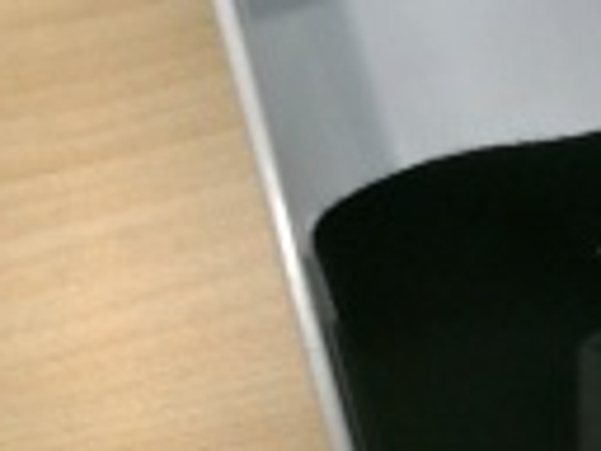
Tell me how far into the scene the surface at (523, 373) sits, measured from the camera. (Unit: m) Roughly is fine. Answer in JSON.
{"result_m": 0.11}
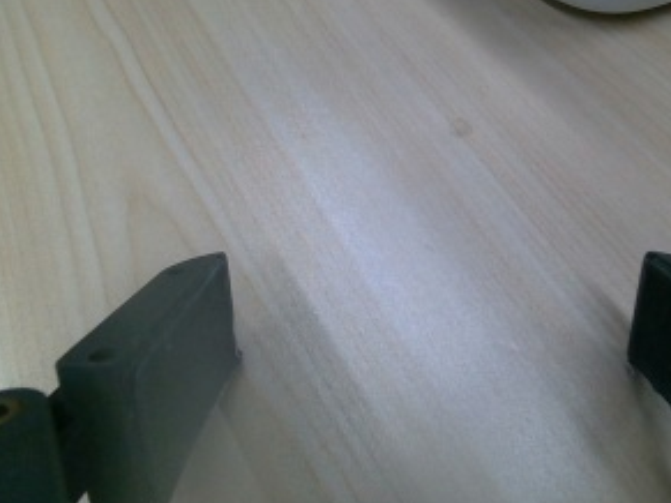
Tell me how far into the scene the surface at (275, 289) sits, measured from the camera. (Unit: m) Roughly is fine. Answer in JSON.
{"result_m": 0.11}
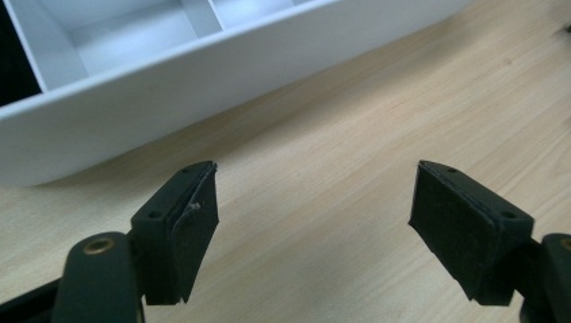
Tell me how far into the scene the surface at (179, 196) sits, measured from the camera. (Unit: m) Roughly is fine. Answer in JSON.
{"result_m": 0.08}
